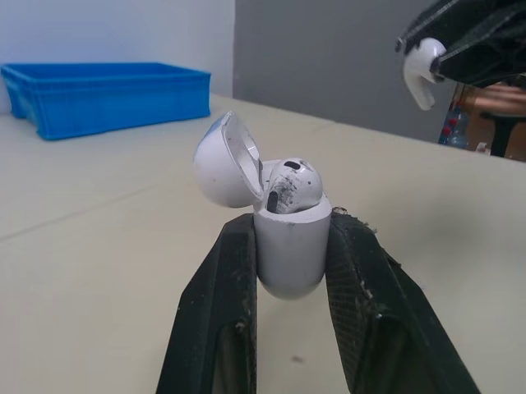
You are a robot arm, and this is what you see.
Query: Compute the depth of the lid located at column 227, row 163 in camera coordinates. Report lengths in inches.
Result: roughly 3.1 inches
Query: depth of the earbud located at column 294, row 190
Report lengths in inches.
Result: roughly 3.1 inches
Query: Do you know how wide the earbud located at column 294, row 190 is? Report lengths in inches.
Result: roughly 0.5 inches
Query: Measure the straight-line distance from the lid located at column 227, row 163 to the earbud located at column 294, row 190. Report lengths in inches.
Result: roughly 0.7 inches
